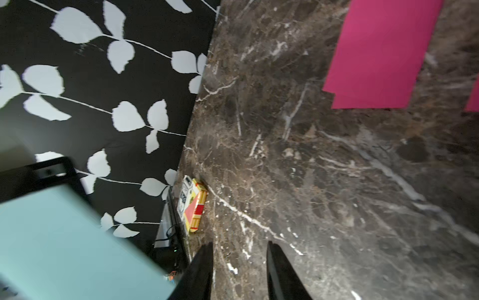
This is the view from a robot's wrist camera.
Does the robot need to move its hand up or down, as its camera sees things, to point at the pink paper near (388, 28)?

Up, as the camera sees it.

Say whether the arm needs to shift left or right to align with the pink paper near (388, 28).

Confirmed: right.

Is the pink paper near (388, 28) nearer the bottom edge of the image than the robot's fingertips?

No.

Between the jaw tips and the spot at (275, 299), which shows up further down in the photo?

In the photo, the spot at (275, 299) appears further down.

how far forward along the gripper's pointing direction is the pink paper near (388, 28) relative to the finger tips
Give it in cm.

Estimated 11 cm.

